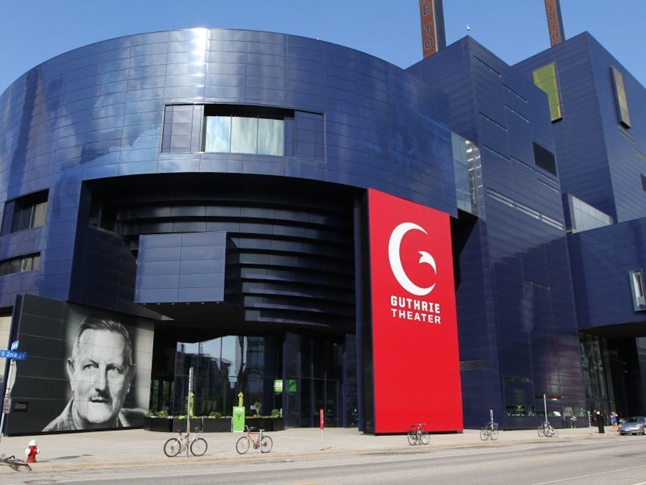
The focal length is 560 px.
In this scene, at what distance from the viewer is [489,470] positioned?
17.6 m

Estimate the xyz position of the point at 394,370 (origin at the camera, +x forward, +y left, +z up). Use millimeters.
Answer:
(40999, -5198, -9408)

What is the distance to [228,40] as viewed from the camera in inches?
1713

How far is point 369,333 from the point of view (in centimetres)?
4083

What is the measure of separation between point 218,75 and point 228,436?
26.5 meters

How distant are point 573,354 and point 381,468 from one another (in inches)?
2021

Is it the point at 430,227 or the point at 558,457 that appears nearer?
the point at 558,457

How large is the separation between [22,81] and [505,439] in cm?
4786

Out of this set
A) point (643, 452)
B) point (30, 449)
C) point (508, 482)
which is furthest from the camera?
point (643, 452)

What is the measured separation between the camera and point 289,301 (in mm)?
45364

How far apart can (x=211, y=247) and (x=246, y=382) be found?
13757 mm

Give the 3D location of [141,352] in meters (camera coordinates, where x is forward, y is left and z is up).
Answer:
(43.75, 14.49, -8.74)

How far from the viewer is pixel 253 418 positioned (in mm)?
39734

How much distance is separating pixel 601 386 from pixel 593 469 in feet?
194

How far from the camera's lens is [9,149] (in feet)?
148

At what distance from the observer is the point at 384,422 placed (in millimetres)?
39306

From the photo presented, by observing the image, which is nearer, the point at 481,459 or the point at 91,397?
the point at 481,459

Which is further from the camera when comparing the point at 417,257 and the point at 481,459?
the point at 417,257

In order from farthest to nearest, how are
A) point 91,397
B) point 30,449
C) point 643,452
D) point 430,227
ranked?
point 430,227 → point 91,397 → point 643,452 → point 30,449

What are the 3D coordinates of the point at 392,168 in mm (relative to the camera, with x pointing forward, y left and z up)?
(46212, -5727, 6143)

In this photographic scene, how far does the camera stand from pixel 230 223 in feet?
143

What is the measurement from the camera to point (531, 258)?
5999 cm

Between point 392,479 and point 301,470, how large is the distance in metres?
4.05
